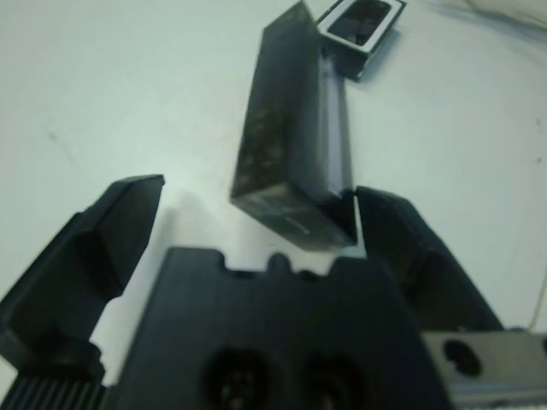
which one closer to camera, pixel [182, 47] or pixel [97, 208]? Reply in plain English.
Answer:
It's pixel [97, 208].
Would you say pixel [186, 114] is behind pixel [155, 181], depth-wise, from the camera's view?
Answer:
Yes.
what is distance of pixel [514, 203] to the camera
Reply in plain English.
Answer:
I'd say 14.7 centimeters.
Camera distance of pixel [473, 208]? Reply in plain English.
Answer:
Maybe 14.3 centimeters.
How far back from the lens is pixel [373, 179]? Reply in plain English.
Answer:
Pixel [373, 179] sits about 14.6 centimeters away.
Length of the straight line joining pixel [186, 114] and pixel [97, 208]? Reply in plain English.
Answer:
That's roughly 9.8 centimeters.
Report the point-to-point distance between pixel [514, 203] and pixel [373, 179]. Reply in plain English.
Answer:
Somewhere around 8.8 centimeters.
